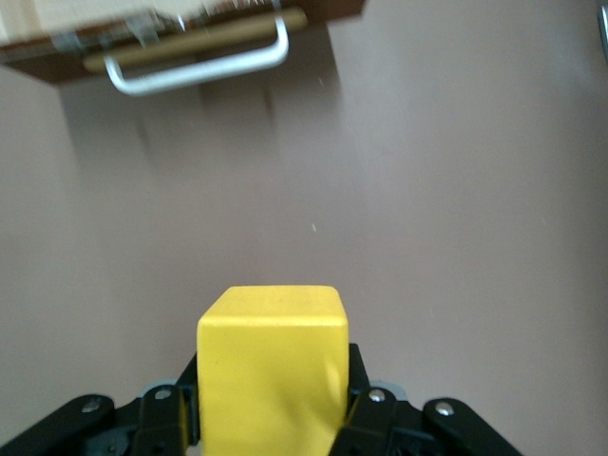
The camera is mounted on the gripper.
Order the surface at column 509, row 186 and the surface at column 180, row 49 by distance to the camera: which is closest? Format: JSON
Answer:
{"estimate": "surface at column 180, row 49"}
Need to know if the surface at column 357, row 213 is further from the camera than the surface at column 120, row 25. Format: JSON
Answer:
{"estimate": true}
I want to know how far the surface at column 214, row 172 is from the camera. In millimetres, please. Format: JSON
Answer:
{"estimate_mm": 486}
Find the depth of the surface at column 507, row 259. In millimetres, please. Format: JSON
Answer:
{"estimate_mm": 488}
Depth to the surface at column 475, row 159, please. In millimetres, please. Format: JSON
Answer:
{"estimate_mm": 483}
